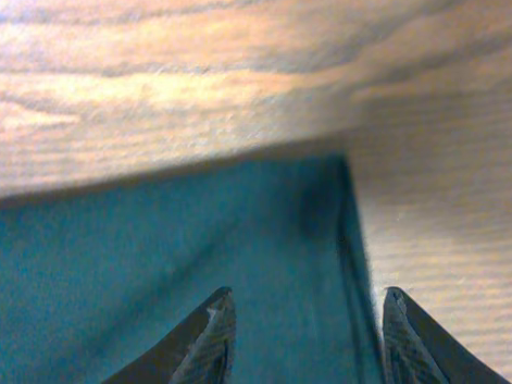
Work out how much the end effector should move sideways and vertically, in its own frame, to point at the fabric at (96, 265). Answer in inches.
Move 4.3in left and 1.6in down.
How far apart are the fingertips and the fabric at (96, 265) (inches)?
Looks like 5.4in.
